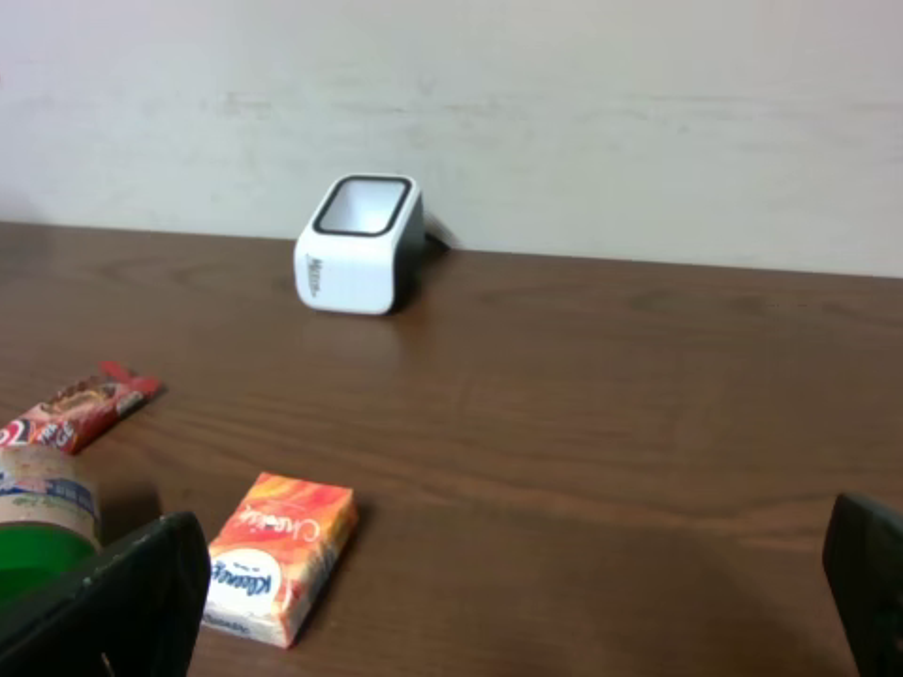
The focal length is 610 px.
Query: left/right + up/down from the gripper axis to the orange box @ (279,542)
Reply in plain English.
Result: Shift 103 mm left and 127 mm down.
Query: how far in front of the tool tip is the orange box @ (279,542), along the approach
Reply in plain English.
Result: I'd say 137 mm.
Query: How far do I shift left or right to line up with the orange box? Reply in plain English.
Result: It's 103 mm left.
